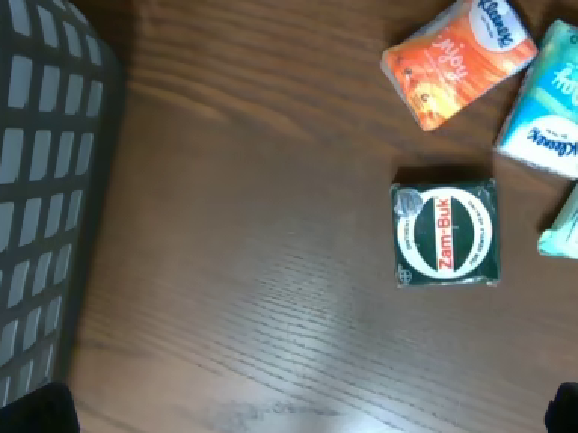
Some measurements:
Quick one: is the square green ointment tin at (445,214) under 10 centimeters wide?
Yes
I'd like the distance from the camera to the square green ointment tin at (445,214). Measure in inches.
I'd estimate 11.5 inches.
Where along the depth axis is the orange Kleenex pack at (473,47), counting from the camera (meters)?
It's about 0.268 meters away.
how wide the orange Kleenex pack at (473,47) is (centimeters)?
About 4.9 centimeters across.
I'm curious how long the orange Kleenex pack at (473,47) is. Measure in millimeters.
About 75 millimeters.
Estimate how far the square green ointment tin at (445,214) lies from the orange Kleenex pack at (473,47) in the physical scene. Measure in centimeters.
9.5 centimeters
